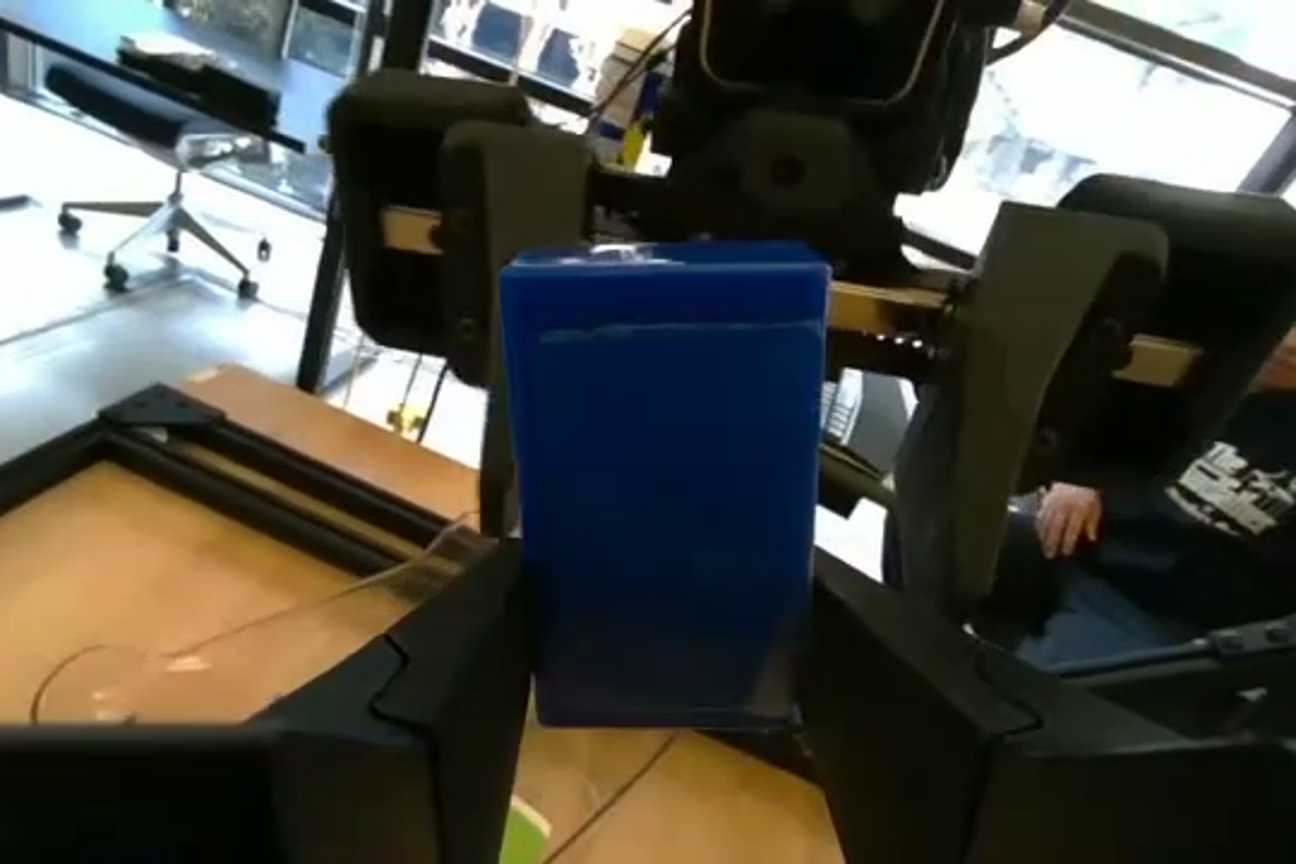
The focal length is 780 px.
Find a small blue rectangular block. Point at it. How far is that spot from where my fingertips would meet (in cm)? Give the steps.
Where the fingertips would meet: pixel (655, 575), depth: about 11.0 cm
Small blue rectangular block: pixel (663, 337), depth: about 8.2 cm
Forward = object depth - fingertip depth = 8.2 - 11.0 = -2.8 cm
Right of the fingertips: about -0.2 cm
Down from the fingertips: about -3.0 cm
Total distance = sqrt(forward^2 + right^2 + down^2) = sqrt((-2.8)^2 + (-0.2)^2 + (-3.0)^2) = 4.1 cm
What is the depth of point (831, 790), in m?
0.086
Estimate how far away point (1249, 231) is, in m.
0.134
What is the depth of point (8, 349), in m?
1.987
